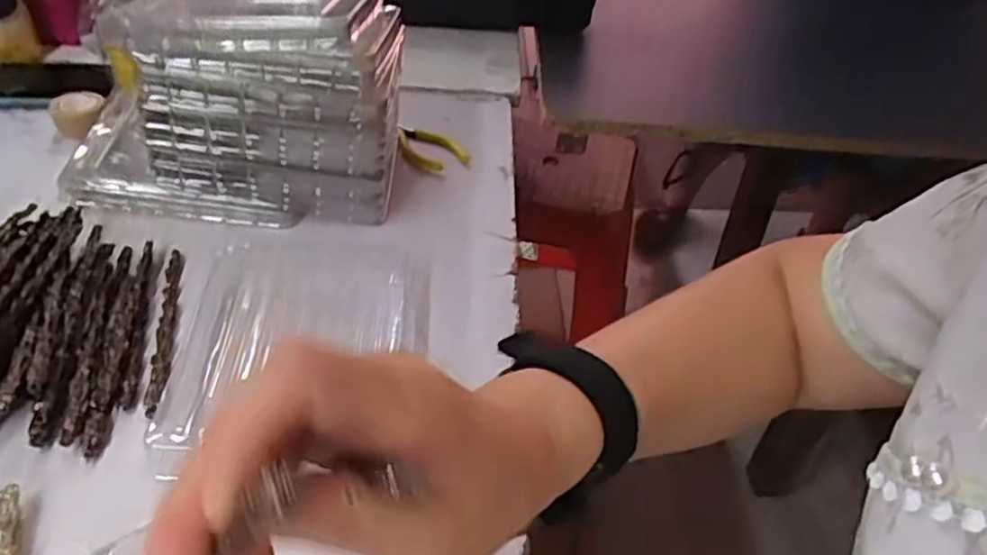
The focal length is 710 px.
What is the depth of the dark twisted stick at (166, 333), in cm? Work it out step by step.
Opposite edges: (178, 250), (150, 418)
Physical size ≈ 11.4 cm
Size in pixels = √((178 − 150)² + (418 − 250)²) = 170 px
Depth = focal length × physical size / size in pixels = 710 × 11.4 / 170 = 47.6 cm
